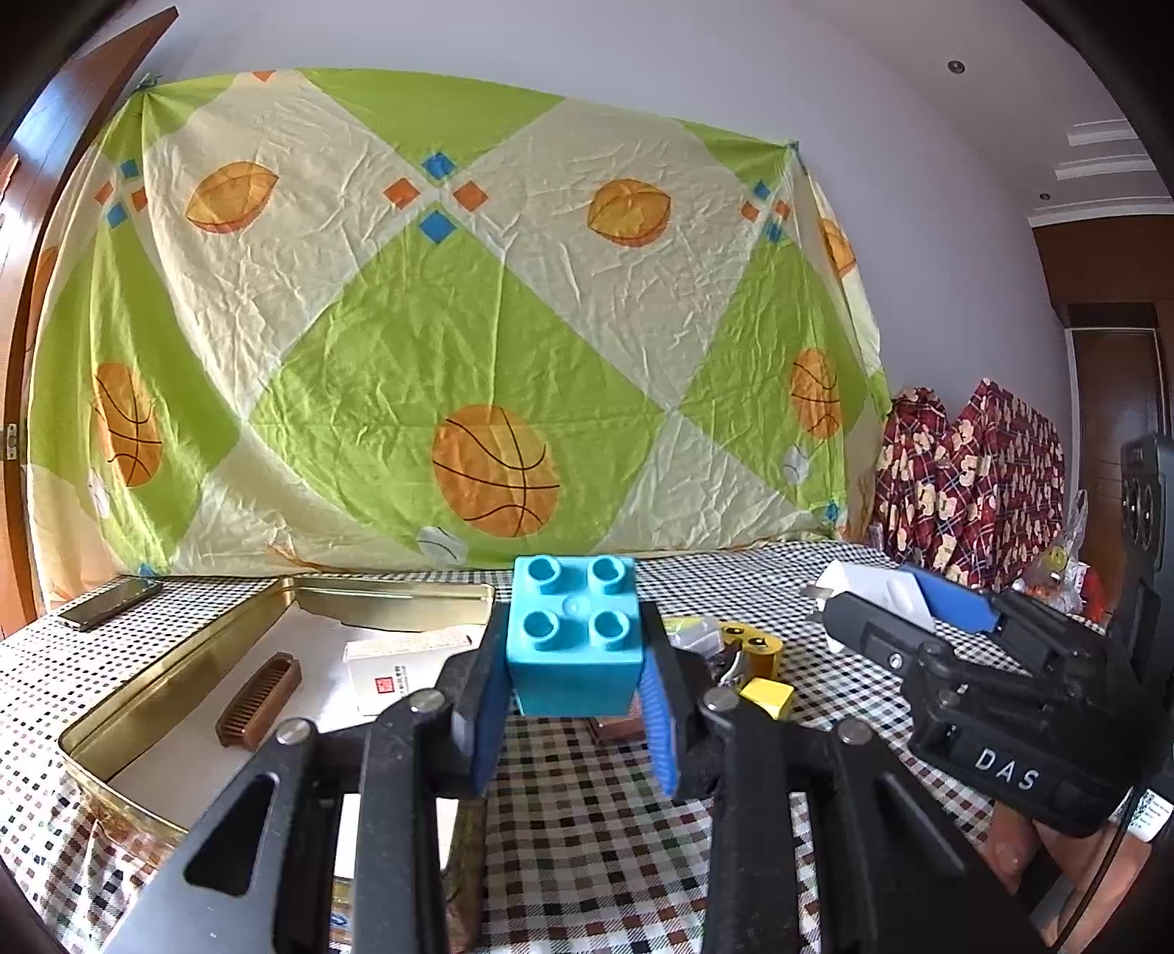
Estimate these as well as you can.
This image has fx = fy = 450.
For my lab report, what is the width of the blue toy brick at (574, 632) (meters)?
0.031m.
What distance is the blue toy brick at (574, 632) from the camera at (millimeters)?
99mm.
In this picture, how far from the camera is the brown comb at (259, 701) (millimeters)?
196mm.
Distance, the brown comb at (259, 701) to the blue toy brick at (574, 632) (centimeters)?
22.6cm.
